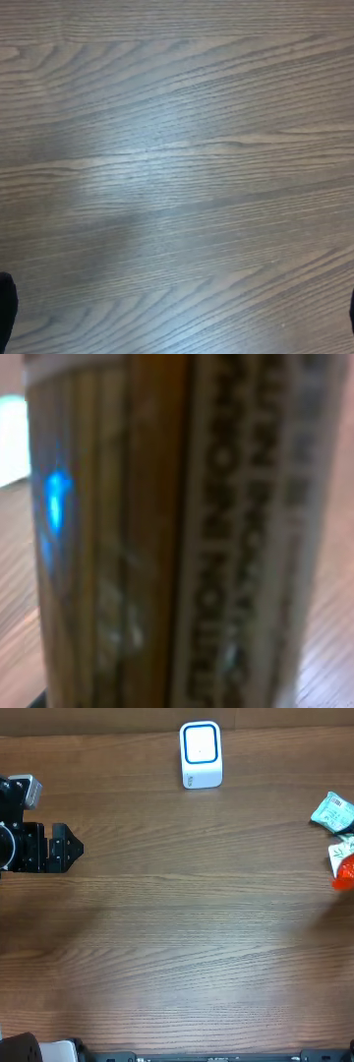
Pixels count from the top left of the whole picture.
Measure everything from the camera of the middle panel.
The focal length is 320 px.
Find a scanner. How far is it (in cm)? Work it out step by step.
Pixel: (4, 442)
Endpoints: (2, 395), (6, 485)
Size in the image = √((6 − 2)² + (485 − 395)²) = 90 px
Real size ≈ 9.5 cm
Depth = focal length × real size / size in the image = 320 × 9.5 / 90 = 33.8 cm
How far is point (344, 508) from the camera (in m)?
0.32
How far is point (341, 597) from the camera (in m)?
0.32
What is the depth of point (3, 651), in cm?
32.8
